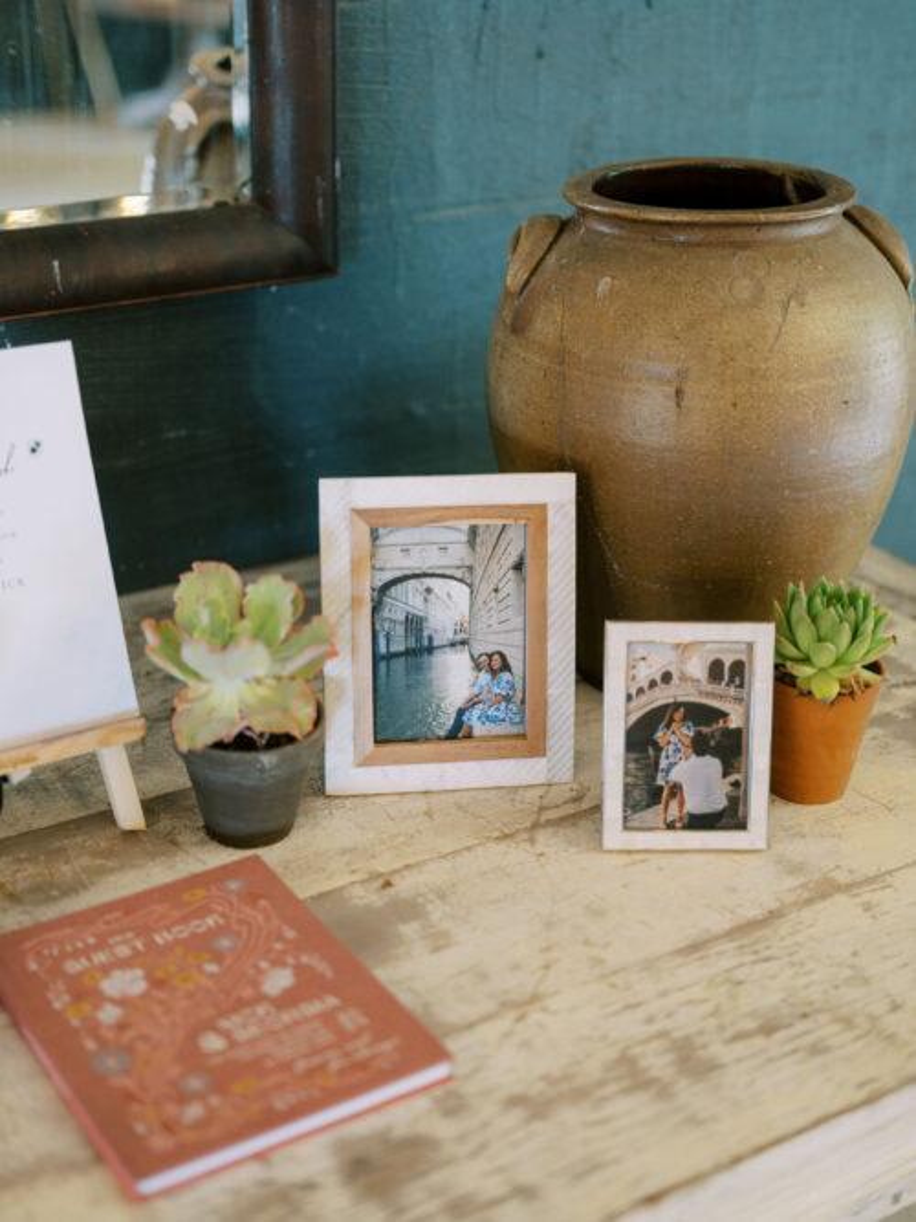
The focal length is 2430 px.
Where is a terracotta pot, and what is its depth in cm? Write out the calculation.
Location: (250, 790)
Opposite edges: (198, 807), (314, 755)
Apparent size = √((314 − 198)² + (807 − 755)²) = 127 px
Actual size ≈ 9.1 cm
Depth = focal length × actual size ÷ apparent size = 2430 × 9.1 ÷ 127 = 174.1 cm
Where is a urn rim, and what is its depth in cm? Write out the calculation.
Location: (709, 191)
Opposite edges: (563, 191), (852, 195)
Apparent size = √((852 − 563)² + (195 − 191)²) = 289 px
Actual size ≈ 23.9 cm
Depth = focal length × actual size ÷ apparent size = 2430 × 23.9 ÷ 289 = 201.0 cm
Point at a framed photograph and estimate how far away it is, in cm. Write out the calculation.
Location: (447, 631)
Opposite edges: (440, 788), (455, 477)
Apparent size = √((455 − 440)² + (788 − 477)²) = 311 px
Actual size ≈ 23.7 cm
Depth = focal length × actual size ÷ apparent size = 2430 × 23.7 ÷ 311 = 185.2 cm
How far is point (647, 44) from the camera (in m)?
2.298
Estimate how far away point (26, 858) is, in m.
1.763
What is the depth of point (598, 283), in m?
1.863
